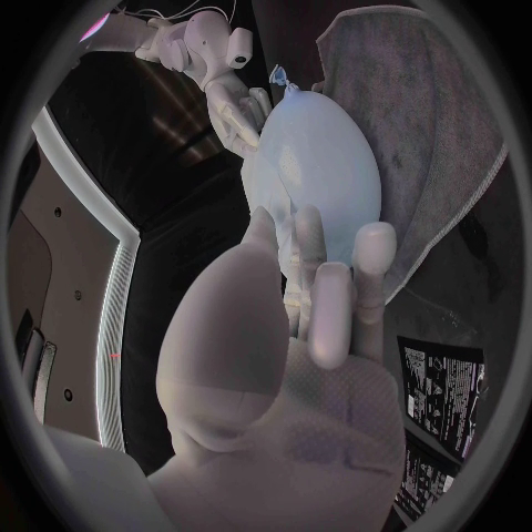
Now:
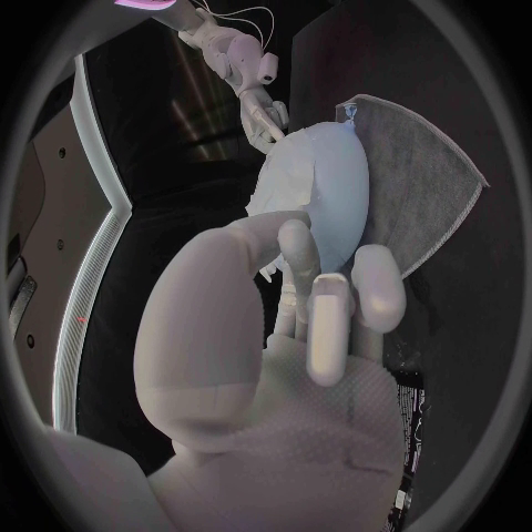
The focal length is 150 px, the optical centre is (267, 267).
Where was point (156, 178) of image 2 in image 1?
[156, 196]
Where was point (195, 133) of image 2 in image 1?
[182, 138]
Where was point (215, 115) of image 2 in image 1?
[197, 113]
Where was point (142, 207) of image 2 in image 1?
[148, 230]
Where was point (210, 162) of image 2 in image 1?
[204, 160]
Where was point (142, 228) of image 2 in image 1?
[153, 249]
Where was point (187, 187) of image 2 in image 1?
[188, 193]
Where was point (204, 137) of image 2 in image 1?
[192, 138]
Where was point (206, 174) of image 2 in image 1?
[203, 174]
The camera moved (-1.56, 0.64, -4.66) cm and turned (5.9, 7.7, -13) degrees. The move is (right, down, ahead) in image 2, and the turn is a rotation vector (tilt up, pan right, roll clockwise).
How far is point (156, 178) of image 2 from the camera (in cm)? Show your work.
In image 1: (156, 196)
Lens distortion: too large to triangulate
Depth by eye ≈ 106.6 cm
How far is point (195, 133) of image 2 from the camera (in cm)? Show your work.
In image 1: (182, 138)
Lens distortion: too large to triangulate
Depth by eye ≈ 86.8 cm
